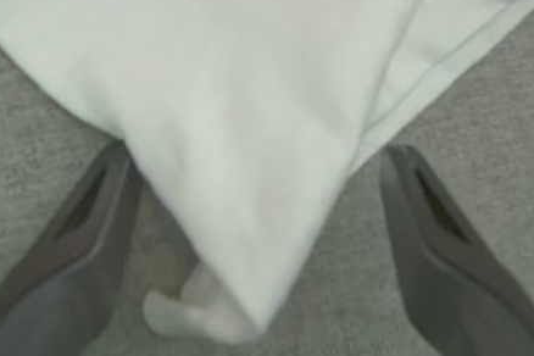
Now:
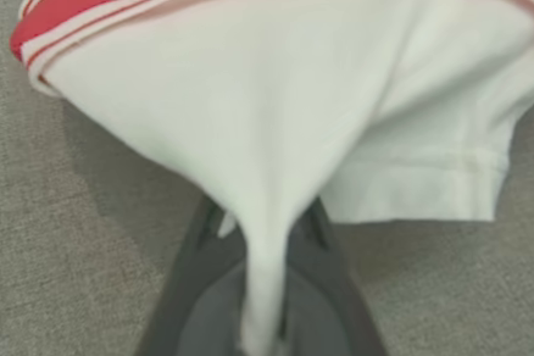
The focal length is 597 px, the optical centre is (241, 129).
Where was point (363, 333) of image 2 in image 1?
on the gripper
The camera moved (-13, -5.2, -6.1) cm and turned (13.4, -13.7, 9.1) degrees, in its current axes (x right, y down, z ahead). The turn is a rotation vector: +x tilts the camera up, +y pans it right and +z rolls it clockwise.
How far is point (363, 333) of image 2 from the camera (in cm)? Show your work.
Match in image 1: it moves with the camera, so can't triangulate
Depth by eye ≈ 7.1 cm
